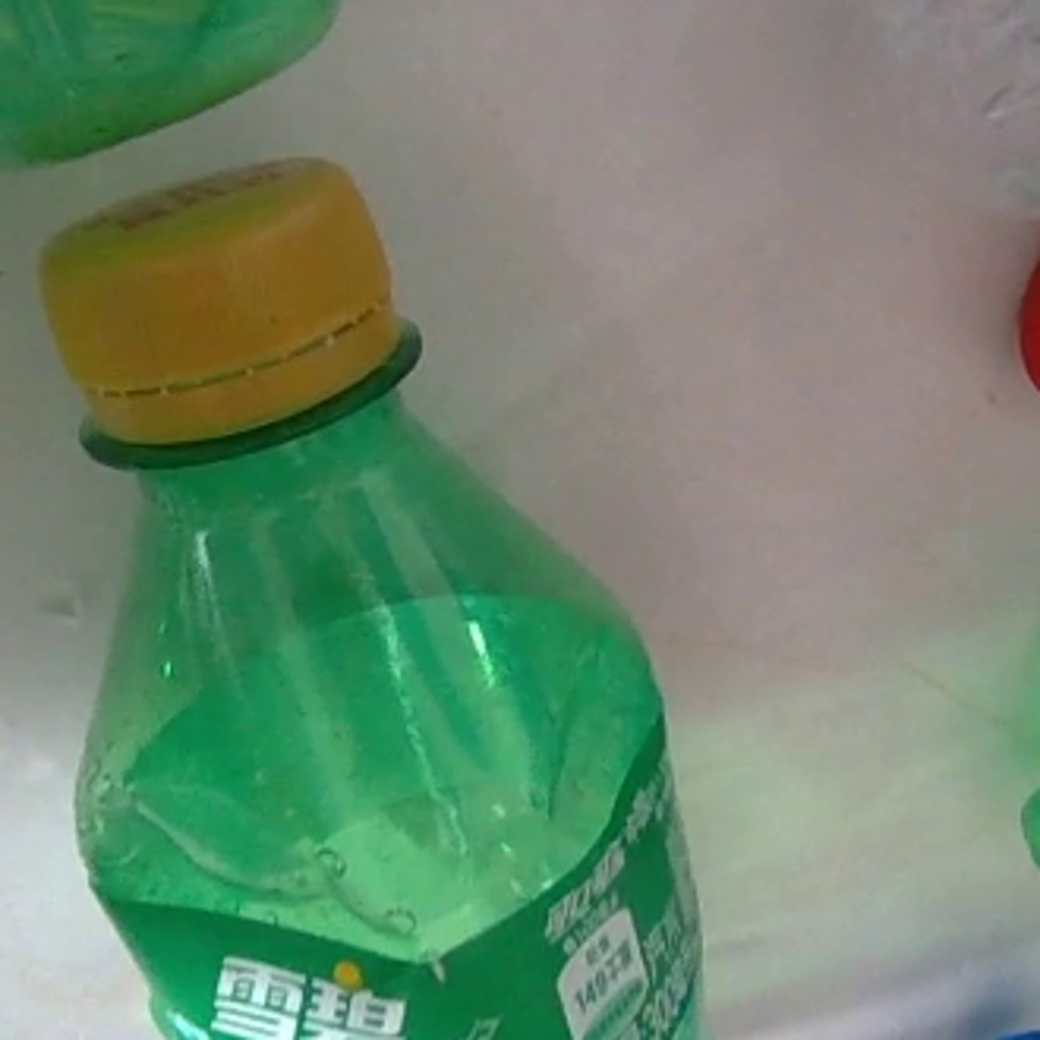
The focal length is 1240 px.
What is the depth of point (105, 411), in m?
0.110
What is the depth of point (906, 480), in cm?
18.1
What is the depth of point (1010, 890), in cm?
22.3
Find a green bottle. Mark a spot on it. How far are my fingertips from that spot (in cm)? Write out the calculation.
Where the fingertips would meet: pixel (548, 932), depth ≈ 9.4 cm
Green bottle: pixel (370, 754), depth ≈ 11.0 cm
Forward = object depth - fingertip depth = 11.0 - 9.4 = 1.6 cm
Right of the fingertips ≈ -1.6 cm
Down from the fingertips ≈ -1.0 cm
Distance = √(forward² + right² + down²) = √(1.6² + (-1.6)² + (-1.0)²) = 2.5 cm
